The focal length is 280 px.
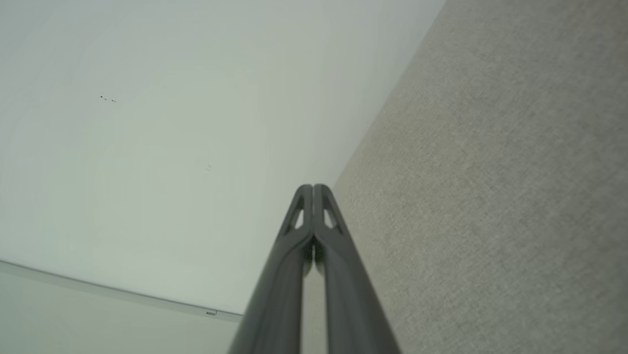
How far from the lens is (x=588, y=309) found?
0.390 feet

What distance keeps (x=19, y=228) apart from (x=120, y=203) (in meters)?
0.364

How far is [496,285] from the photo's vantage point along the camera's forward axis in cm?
16.0

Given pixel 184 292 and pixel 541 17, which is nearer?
pixel 541 17

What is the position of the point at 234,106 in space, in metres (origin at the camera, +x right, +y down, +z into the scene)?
(-0.176, -0.156, 0.610)

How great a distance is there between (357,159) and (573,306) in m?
0.322

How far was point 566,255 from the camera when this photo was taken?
0.437ft

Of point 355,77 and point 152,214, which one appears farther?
point 152,214

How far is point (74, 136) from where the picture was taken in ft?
2.096

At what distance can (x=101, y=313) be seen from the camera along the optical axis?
0.922 meters

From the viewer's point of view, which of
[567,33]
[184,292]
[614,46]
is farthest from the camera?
[184,292]

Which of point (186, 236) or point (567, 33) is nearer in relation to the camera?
point (567, 33)

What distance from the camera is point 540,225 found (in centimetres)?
14.8

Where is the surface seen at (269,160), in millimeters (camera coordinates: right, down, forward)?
(-111, -40, 682)

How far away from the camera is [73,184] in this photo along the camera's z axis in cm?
70.7

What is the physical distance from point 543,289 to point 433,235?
8.3 centimetres

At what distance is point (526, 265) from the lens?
149mm

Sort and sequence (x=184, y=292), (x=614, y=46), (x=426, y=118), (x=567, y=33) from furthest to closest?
(x=184, y=292) > (x=426, y=118) > (x=567, y=33) > (x=614, y=46)

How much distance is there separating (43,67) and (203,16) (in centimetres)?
37.4

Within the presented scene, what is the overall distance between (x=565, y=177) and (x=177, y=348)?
1.200 metres

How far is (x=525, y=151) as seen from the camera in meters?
0.169

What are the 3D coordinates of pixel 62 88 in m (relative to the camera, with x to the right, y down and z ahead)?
(-0.551, -0.194, 0.579)

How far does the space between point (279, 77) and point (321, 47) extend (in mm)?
104
